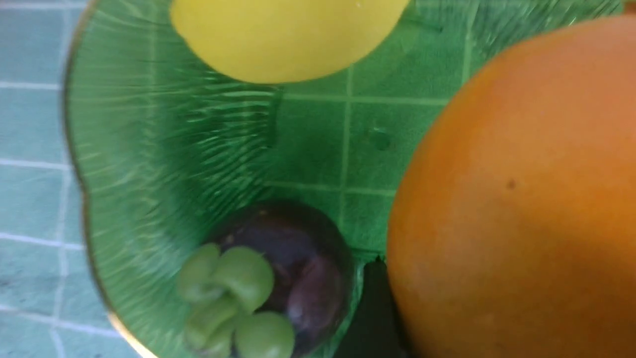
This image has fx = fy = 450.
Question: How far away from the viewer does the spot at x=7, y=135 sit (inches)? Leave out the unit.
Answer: 9.7

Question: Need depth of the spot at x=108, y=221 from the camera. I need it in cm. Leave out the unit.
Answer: 19.7

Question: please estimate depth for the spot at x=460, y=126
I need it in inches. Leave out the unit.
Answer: 3.3

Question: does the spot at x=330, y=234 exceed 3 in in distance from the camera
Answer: Yes.

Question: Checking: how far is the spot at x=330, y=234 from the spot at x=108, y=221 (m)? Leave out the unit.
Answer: 0.099

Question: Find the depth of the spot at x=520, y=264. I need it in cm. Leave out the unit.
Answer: 7.3

